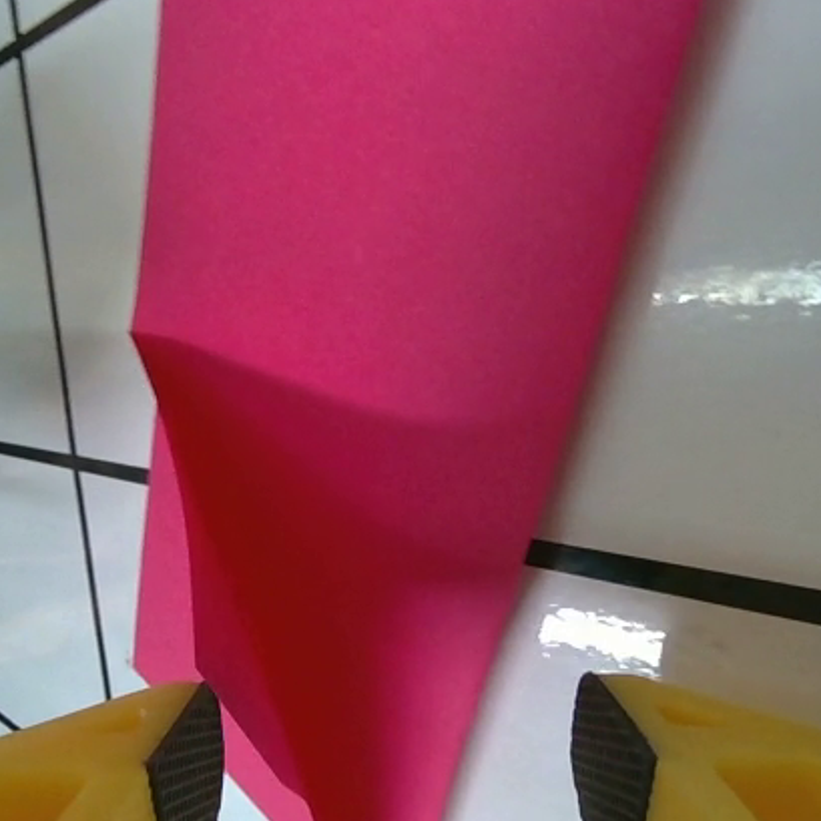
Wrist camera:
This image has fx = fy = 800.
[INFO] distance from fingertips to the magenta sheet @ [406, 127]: 0.078 m
